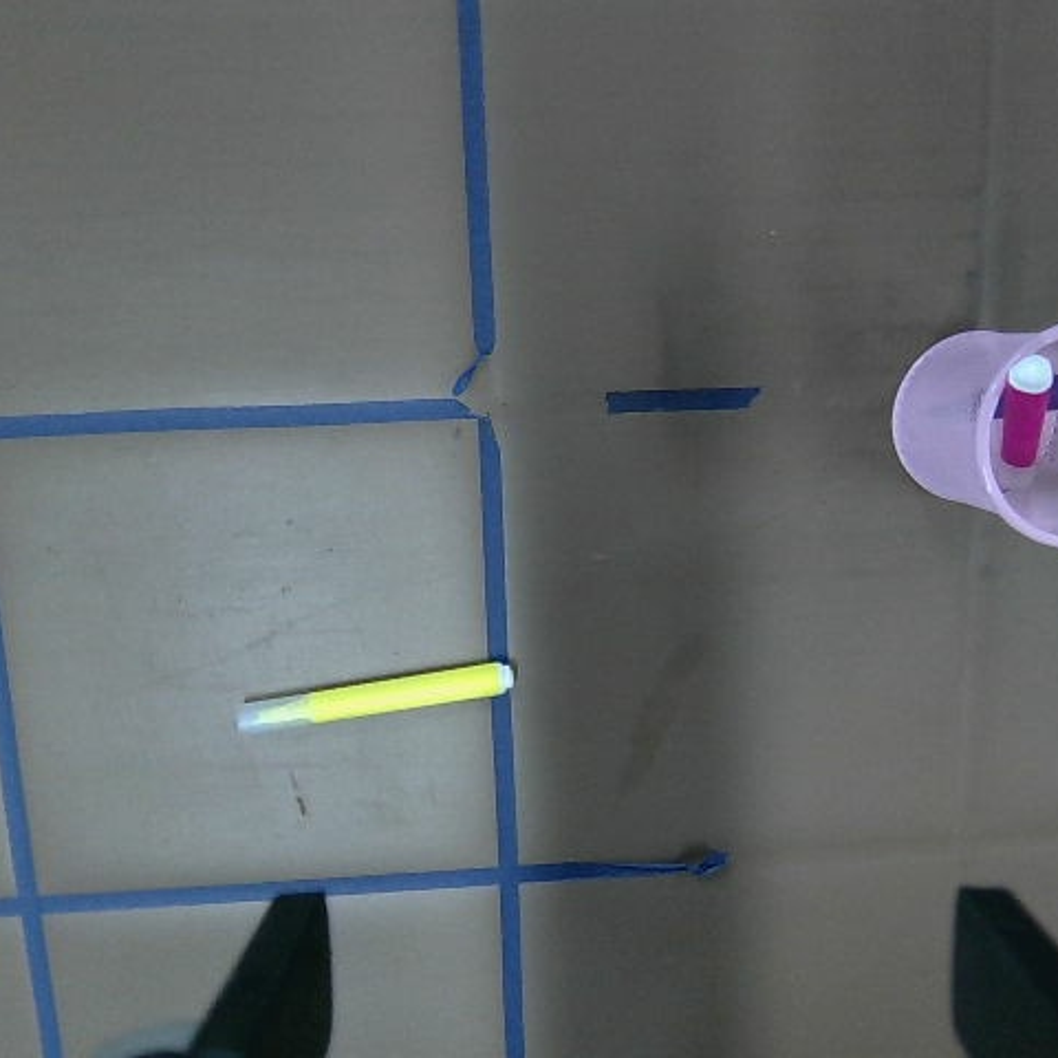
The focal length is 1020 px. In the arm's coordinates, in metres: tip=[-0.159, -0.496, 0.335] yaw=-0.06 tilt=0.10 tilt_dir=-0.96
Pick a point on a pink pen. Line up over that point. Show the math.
Pink pen: pixel (1030, 375)
Where the gripper would land: (550, 526)
Error right in the image ≈ 0.174 m
Error up in the image ≈ 0.073 m
Image right, in the arm's axes = (cos(yaw), sin(yaw)) = (cos(-0.06), sin(-0.06)) = (0.998, -0.060)
Image up, in the arm's axes = (-sin(yaw), cos(yaw)) = (0.060, 0.998)
Move = error right × image right + error up × image up = 0.174 × (0.998, -0.060) + 0.073 × (0.060, 0.998) = (0.178, 0.062) m
Goal = tip + move = (-0.159, -0.496) + (0.178, 0.062) = (0.019, -0.434) m
Length of the move = √(0.178² + 0.062²) = 0.188 m
Lined up before the move (within 0.02 m)? 0.188 ≥ 0.02, so no
